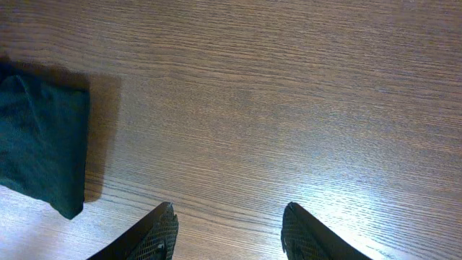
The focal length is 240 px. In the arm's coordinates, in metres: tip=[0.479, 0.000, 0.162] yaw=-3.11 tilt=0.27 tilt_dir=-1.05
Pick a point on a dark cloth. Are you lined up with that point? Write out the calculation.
Dark cloth: pixel (44, 108)
Where the gripper would land: (249, 131)
Offset right in the picture ≈ -0.235 m
Offset up in the picture ≈ 0.023 m
Picture right, in the arm's axes = (cos(yaw), sin(yaw)) = (cos(-3.11), sin(-3.11)) = (-1.000, -0.032)
Picture up, in the arm's axes = (-sin(yaw), cos(yaw)) = (0.032, -1.000)
Move = offset right × picture right + offset up × picture up = -0.235 × (-1.000, -0.032) + 0.023 × (0.032, -1.000) = (0.236, -0.015) m
Target = tip + move = (0.479, 0.000) + (0.236, -0.015) = (0.715, -0.015) m
Length of the move = √(0.236² + (-0.015)²) = 0.236 m
Lined up (within 0.02 m)? 0.236 ≥ 0.02, so no
